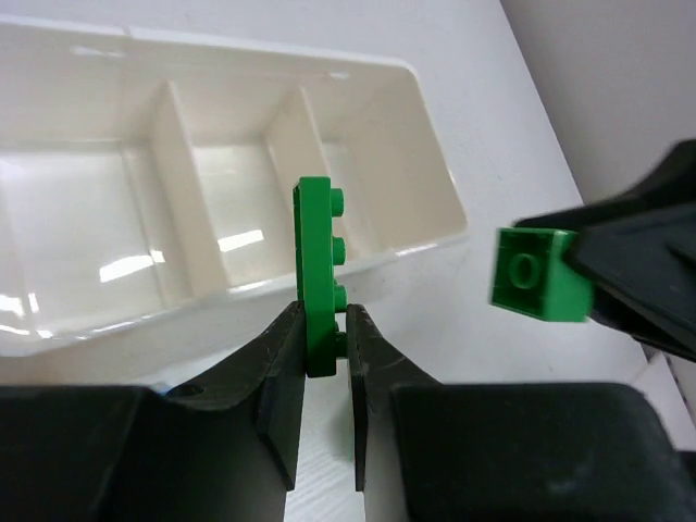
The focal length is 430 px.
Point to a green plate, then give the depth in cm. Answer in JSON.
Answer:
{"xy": [318, 272], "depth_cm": 13.5}

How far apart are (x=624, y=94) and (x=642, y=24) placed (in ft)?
0.270

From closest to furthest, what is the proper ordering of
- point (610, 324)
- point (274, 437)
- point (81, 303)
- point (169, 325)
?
point (274, 437), point (610, 324), point (81, 303), point (169, 325)

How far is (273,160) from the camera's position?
1.097ft

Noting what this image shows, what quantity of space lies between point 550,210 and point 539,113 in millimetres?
157

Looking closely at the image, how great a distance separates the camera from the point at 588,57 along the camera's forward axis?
0.594 meters

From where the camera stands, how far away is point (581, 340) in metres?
0.516

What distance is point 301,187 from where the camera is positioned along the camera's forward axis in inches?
5.16

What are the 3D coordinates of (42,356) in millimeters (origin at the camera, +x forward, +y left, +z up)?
(228, 167, -48)

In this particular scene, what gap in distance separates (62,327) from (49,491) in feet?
0.821

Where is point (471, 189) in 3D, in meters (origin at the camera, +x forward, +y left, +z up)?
(0.472, -0.135, 0.086)

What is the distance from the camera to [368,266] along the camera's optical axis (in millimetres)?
247

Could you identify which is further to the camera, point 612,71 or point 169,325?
point 612,71

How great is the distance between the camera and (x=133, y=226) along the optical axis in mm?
268

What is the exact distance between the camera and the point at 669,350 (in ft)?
0.605

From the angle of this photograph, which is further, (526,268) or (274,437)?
(526,268)

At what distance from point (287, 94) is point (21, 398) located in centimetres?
29.0

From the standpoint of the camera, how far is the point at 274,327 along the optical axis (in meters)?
0.117
